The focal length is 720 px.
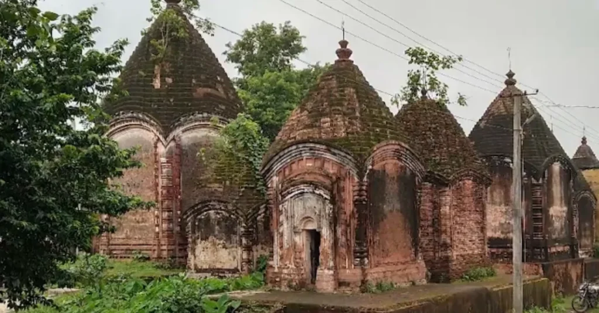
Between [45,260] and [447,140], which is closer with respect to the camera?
[45,260]

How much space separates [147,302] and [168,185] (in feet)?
19.3

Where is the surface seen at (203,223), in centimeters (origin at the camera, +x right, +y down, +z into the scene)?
(-207, 146, 1549)

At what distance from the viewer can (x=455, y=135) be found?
16875mm

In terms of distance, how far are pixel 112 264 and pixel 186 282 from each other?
4595mm

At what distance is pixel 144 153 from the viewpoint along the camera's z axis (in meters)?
17.1

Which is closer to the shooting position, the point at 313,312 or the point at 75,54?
the point at 75,54

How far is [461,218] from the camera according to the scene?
16.6m

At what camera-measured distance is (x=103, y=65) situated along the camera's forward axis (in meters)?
9.36

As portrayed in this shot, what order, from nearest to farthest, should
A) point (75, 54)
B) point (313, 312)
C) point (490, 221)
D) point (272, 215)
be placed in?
1. point (75, 54)
2. point (313, 312)
3. point (272, 215)
4. point (490, 221)

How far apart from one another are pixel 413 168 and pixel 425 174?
85cm

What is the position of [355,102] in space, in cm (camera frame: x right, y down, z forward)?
(107, -103, 1362)

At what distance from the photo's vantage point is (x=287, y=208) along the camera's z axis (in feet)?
44.3

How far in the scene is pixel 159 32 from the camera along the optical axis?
719 inches

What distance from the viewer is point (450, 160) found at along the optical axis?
16312 mm

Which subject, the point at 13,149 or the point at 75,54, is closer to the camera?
the point at 13,149

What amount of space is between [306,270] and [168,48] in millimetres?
7618

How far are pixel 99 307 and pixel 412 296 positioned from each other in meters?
5.39

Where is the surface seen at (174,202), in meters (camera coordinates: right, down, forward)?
(-2.96, 1.08, 16.91)

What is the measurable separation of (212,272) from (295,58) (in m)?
14.6

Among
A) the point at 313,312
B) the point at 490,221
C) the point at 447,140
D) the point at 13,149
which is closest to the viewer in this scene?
the point at 13,149

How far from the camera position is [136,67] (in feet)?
58.3

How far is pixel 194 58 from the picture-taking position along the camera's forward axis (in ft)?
59.3
